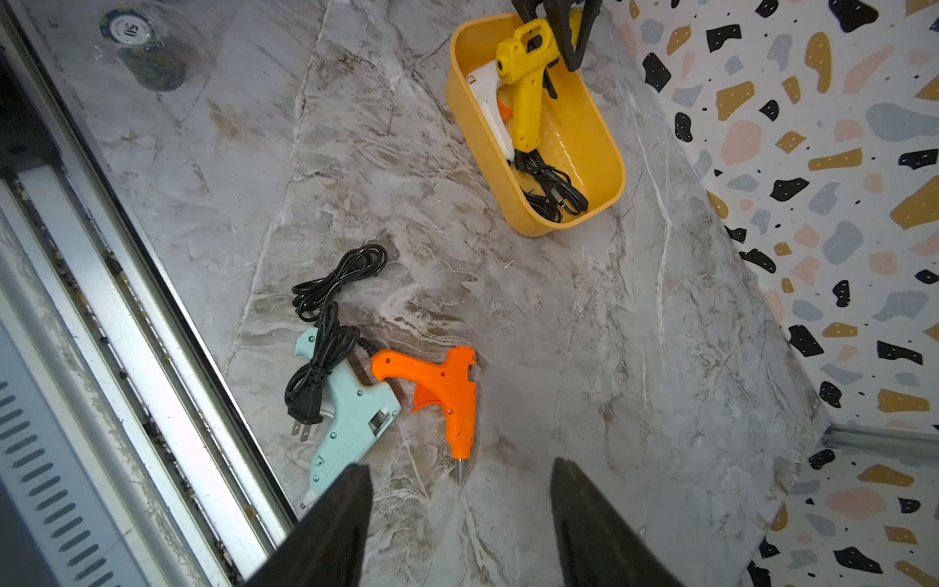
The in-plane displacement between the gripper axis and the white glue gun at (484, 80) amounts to 2 centimetres right and 12 centimetres up.
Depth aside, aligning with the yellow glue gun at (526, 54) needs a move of 6 centimetres right and 14 centimetres up.
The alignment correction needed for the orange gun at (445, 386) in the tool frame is 2 centimetres left and 14 centimetres down.
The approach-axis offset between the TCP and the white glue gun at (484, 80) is 40 centimetres.
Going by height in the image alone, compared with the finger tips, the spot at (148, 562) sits lower.
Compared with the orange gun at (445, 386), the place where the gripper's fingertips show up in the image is lower.
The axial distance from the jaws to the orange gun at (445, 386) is 19 centimetres.
